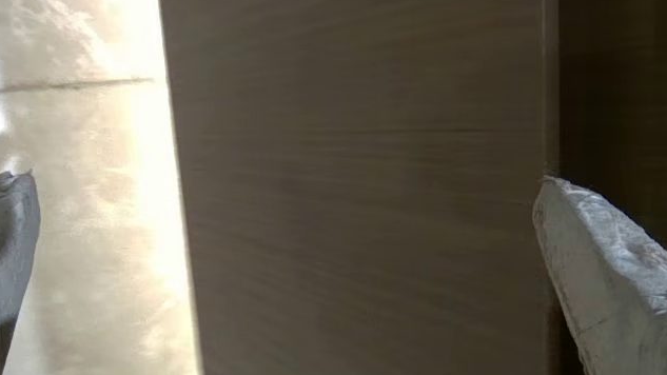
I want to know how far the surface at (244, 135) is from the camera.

31.1 centimeters

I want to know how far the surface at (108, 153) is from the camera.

52.8 centimeters

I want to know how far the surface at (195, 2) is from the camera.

33.6 centimeters

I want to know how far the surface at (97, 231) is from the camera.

52.6 centimeters

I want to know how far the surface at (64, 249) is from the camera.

51.2 centimeters

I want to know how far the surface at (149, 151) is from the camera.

54.6 centimeters

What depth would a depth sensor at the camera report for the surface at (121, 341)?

54.4 centimeters

